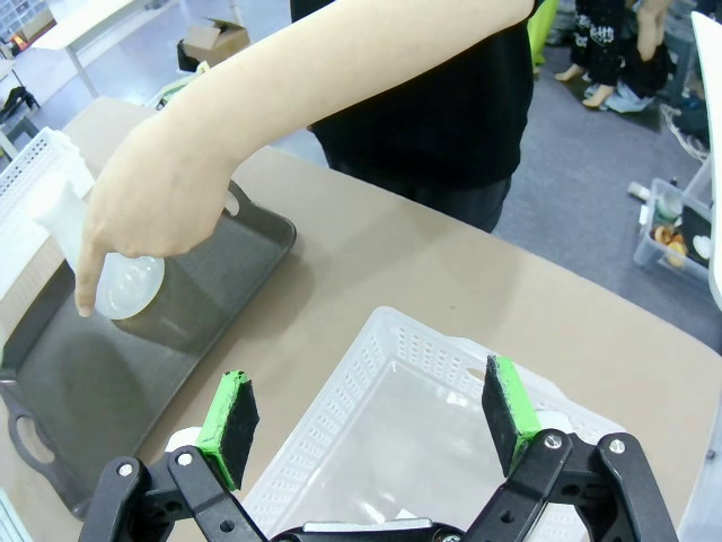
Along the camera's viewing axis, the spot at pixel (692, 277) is 1191 mm out.
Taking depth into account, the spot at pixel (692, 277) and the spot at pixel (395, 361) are 1471 mm apart.
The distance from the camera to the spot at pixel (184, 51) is 1907 mm.
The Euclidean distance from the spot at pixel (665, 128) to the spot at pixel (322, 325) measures 2198 mm.
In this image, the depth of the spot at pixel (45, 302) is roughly 428 mm.
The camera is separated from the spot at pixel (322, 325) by 390 mm.
